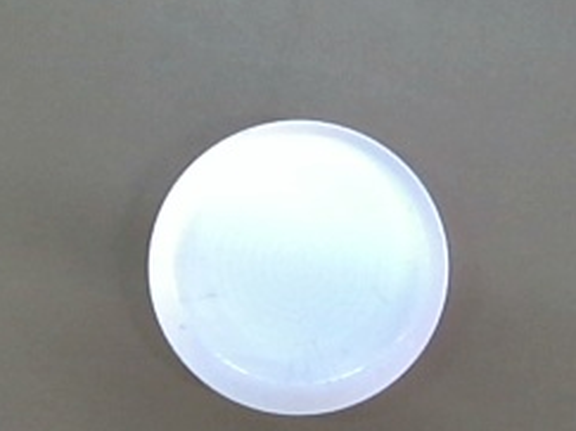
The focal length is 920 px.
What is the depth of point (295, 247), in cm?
57.4
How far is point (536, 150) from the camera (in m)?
0.574
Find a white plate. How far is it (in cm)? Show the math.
Pixel: (295, 266)
Endpoints: (150, 267), (446, 267)
Size in the image = 446 - 150 = 296 px
Actual size ≈ 18.4 cm
Distance from the camera = focal length · actual size / size in the image = 920 · 18.4 / 296 = 57.2 cm
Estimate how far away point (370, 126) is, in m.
0.574
